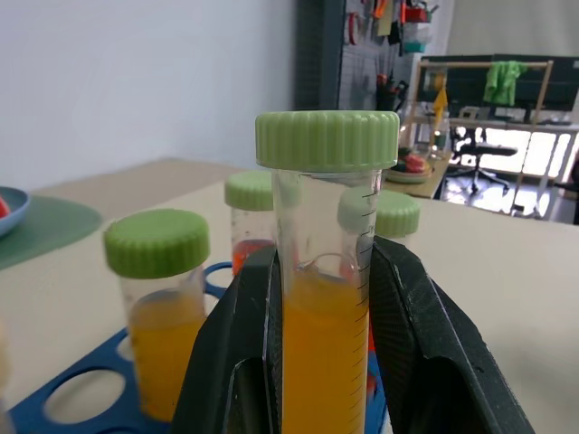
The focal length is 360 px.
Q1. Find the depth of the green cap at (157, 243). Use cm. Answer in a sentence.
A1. In camera coordinates, the green cap at (157, 243) has a depth of 11.8 cm.

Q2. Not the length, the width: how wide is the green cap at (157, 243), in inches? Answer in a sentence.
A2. For the green cap at (157, 243), the width is 1.3 in.

